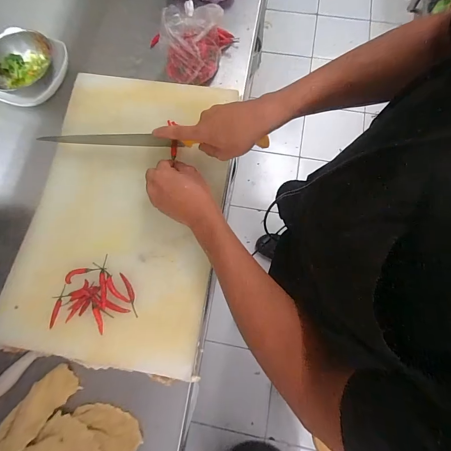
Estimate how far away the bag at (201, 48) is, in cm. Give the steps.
Opposite edges: (191, 0), (191, 85)
Physical span ~ 15.4 cm
Span in pixels = 85 - 0 = 85 px
Focal length ~ 290 px
Depth = focal length * physical span / span in pixels = 290 * 15.4 / 85 = 52.5 cm
